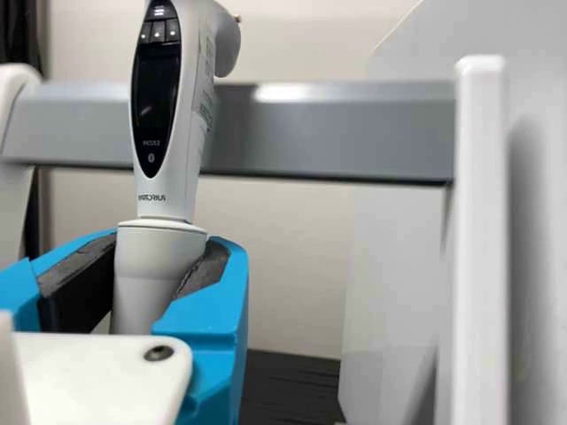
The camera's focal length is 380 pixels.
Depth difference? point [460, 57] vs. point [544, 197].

7.8 cm, approximately.

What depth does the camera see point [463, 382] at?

Somewhere near 15.9 cm.

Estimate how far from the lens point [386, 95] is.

About 19.7 cm.

